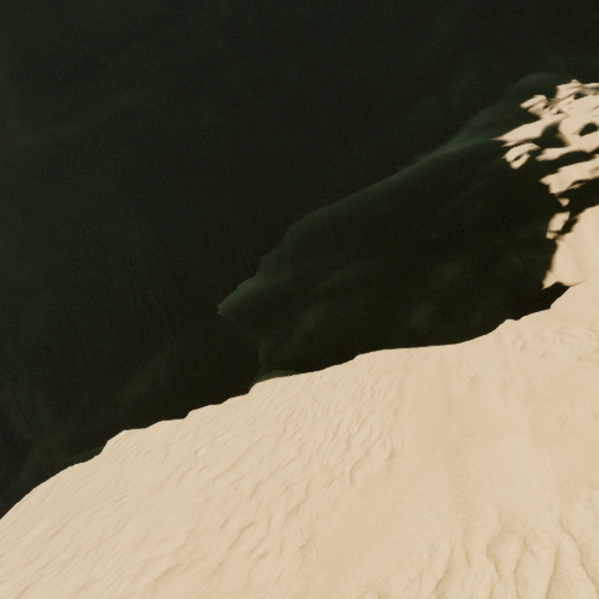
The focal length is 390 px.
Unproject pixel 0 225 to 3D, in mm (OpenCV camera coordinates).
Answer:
(-17370, -4237, 23149)

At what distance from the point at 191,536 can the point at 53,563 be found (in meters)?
2.96

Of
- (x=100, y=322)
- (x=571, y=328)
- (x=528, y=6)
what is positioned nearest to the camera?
(x=571, y=328)

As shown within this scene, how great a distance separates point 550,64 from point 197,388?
23802 mm

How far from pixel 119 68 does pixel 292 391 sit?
60.3ft

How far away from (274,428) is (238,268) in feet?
45.9

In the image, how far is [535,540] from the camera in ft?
7.04

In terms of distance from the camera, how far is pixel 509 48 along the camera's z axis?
59.4ft

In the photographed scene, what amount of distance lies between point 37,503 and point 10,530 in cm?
79

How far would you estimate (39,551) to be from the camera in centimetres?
785

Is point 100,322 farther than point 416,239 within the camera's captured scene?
Yes

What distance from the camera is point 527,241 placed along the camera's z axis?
1342 cm

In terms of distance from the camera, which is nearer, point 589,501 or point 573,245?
point 589,501

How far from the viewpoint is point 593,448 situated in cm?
252

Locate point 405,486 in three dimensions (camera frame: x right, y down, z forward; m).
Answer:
(0.89, 1.57, 3.16)

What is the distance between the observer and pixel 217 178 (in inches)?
870

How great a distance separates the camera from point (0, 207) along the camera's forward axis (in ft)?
73.6

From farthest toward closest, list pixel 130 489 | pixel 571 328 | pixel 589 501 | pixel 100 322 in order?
1. pixel 100 322
2. pixel 130 489
3. pixel 571 328
4. pixel 589 501

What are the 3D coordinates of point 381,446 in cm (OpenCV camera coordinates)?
(148, 265, 682)

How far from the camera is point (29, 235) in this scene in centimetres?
2348

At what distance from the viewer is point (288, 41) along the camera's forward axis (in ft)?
65.1

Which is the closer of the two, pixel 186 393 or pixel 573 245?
pixel 573 245

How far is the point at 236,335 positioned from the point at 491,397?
1869 cm
